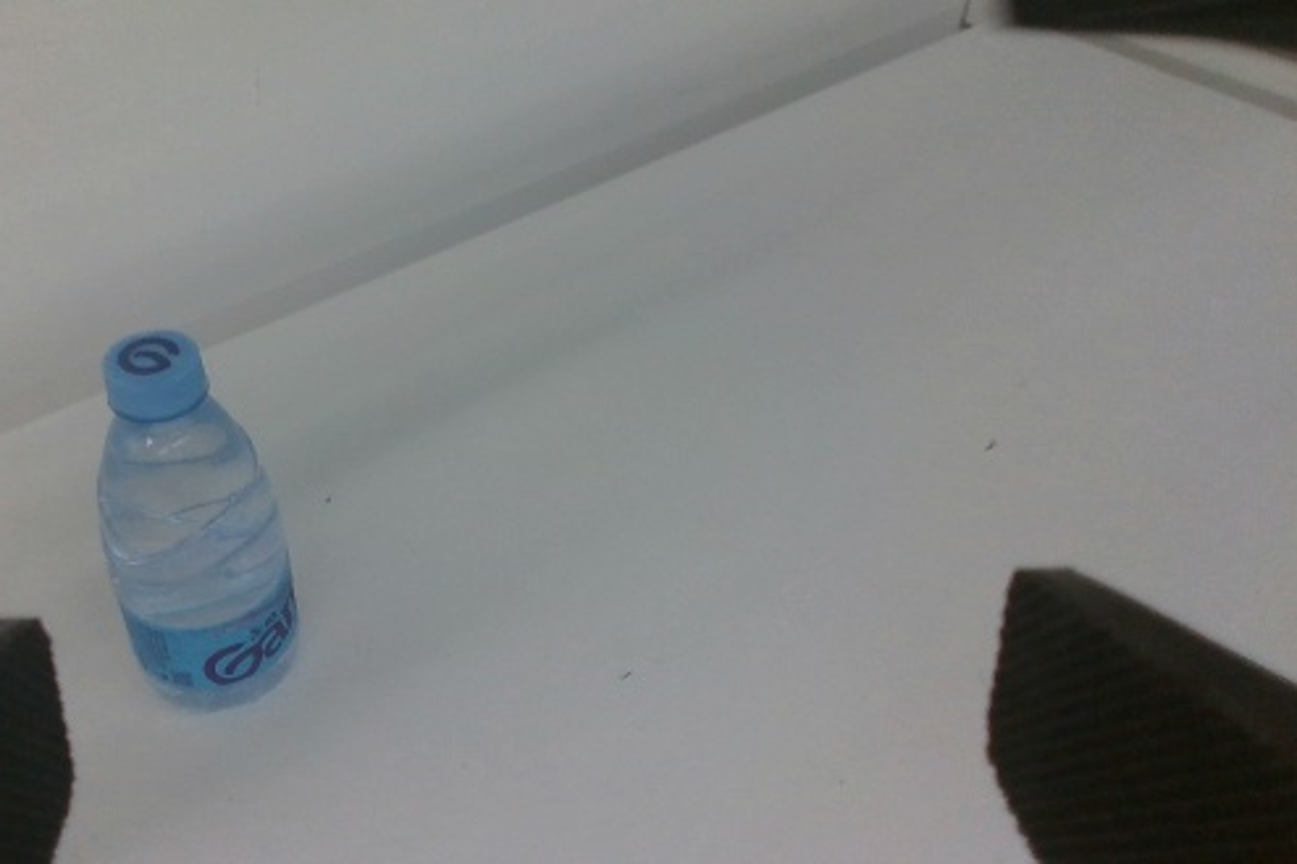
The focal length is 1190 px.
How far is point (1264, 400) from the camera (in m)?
0.608
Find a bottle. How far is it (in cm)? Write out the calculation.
Location: (190, 510)
Opposite edges: (104, 540), (275, 497)
Size in pixels = √((275 − 104)² + (540 − 497)²) = 176 px
True size ≈ 6.2 cm
Distance from the camera = focal length × true size ÷ size in pixels = 1190 × 6.2 ÷ 176 = 41.9 cm
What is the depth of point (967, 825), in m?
0.447
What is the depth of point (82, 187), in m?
0.619
